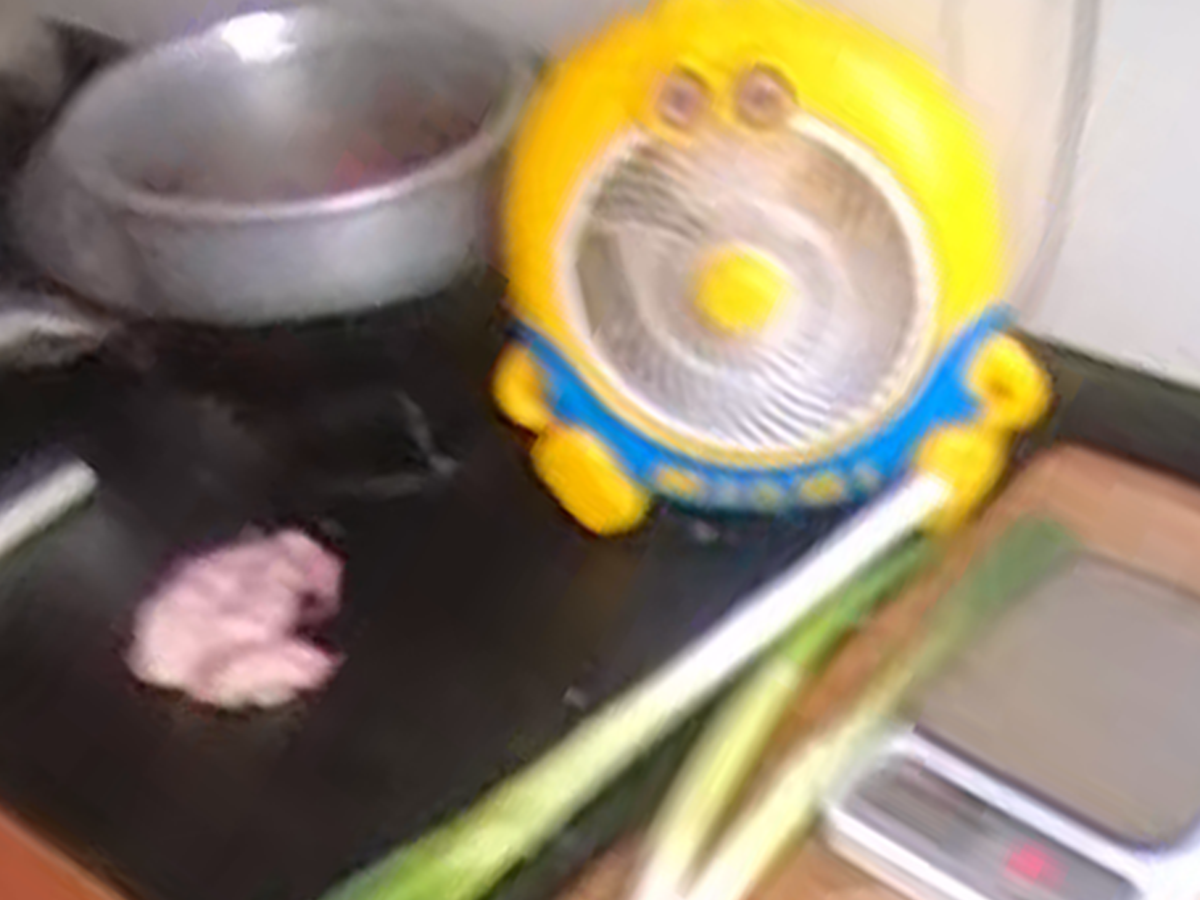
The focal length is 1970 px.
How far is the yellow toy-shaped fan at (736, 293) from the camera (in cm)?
96.3
